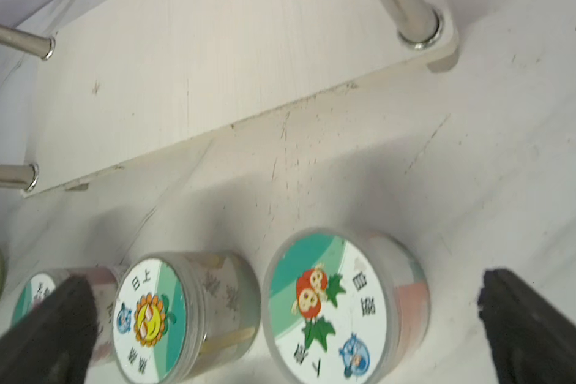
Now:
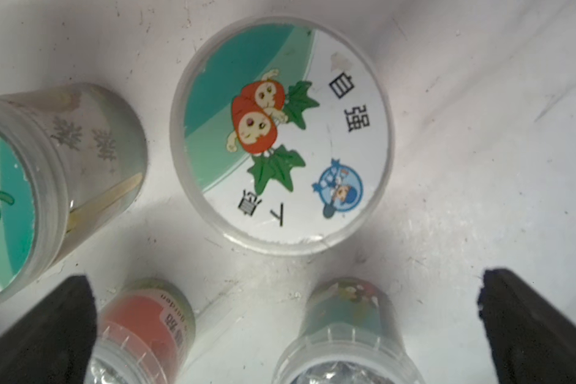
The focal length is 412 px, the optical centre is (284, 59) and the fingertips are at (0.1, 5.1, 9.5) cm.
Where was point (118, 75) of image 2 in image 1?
[250, 249]
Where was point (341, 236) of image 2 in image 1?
out of view
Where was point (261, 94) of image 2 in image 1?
[313, 277]
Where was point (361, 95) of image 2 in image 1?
[371, 290]
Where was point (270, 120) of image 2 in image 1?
[317, 297]
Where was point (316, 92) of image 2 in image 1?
[344, 283]
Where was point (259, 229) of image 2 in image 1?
[304, 376]
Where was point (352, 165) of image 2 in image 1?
[364, 341]
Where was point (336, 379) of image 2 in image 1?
out of view
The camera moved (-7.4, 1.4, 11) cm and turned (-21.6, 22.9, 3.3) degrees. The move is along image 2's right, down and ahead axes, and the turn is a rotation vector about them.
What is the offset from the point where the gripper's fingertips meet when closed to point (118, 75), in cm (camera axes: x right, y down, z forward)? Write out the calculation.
Same point in image 1: (250, 249)
Lens distortion: small, but non-square pixels can throw off triangulation
Estimated depth ≈ 25.5 cm
Right of the camera = (x - centre x) * depth / focal length = (118 - 284) * 25.5 / 412 = -10.3 cm
Down from the camera = (y - centre y) * depth / focal length = (75 - 59) * 25.5 / 412 = 1.0 cm
From the fingertips = (right, down, depth) - fingertips = (-10.3, 1.0, 25.5) - (0.1, 5.1, 9.5) = (-10.4, -4.1, 16.0) cm
Between the fingers? no
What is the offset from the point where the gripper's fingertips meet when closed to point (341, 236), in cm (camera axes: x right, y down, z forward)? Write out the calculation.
Same point in image 1: out of view, so can't triangulate
Estimated depth ≈ 14.8 cm
Right of the camera ≈ 2.1 cm
Down from the camera ≈ 5.9 cm
From the fingertips = (right, down, depth) - fingertips = (2.1, 5.9, 14.8) - (0.1, 5.1, 9.5) = (2.0, 0.8, 5.3) cm
Between the fingers? no
